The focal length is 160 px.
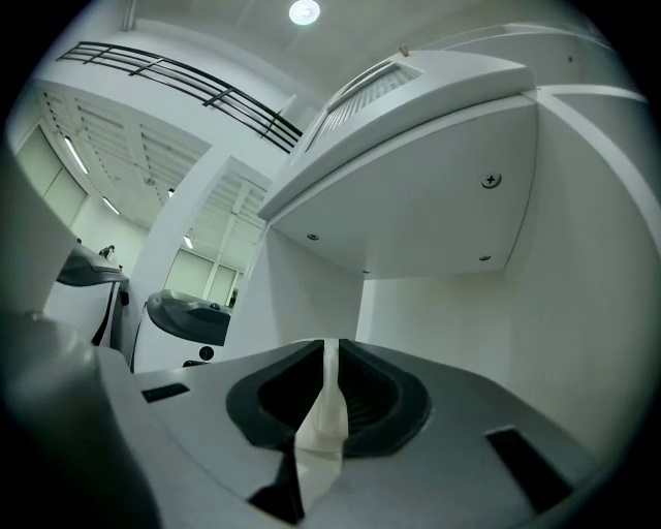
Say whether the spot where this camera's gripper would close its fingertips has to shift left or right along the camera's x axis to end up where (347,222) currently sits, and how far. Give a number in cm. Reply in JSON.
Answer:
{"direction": "right", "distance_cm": 2.4}

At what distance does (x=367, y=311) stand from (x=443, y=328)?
0.549ft

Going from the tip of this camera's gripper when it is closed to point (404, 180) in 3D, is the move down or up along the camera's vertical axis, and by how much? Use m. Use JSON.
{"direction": "up", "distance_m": 0.113}

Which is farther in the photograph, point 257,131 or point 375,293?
point 257,131

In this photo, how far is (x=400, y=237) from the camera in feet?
0.529

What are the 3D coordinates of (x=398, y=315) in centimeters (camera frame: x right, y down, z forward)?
(13.8, 10.7, 30.1)

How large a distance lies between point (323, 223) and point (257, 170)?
5.356ft

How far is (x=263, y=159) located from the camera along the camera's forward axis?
138.3 cm

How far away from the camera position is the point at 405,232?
0.153m

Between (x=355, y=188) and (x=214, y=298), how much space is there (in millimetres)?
6286

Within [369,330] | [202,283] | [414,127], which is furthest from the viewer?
[202,283]

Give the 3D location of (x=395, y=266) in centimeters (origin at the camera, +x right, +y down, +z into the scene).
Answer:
(9.7, 0.3, 22.8)

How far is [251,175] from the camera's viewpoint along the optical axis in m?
1.387

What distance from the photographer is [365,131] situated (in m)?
0.089

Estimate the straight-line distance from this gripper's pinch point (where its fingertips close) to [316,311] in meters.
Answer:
0.122

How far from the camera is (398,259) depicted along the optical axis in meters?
0.208

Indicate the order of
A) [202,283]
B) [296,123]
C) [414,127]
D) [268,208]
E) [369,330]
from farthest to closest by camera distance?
[202,283]
[296,123]
[369,330]
[268,208]
[414,127]

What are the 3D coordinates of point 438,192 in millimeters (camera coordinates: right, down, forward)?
(80, -53, 98)

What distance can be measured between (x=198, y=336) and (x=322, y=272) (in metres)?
0.544

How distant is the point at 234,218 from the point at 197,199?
1498 millimetres

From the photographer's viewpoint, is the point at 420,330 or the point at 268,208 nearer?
the point at 268,208

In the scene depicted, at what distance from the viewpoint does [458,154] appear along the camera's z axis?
0.222ft

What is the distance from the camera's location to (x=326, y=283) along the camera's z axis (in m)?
0.246

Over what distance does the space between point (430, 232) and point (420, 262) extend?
7.1 cm

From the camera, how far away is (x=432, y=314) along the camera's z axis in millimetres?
254

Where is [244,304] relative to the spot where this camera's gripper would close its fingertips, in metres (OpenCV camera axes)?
(-0.091, -0.008, 0.054)
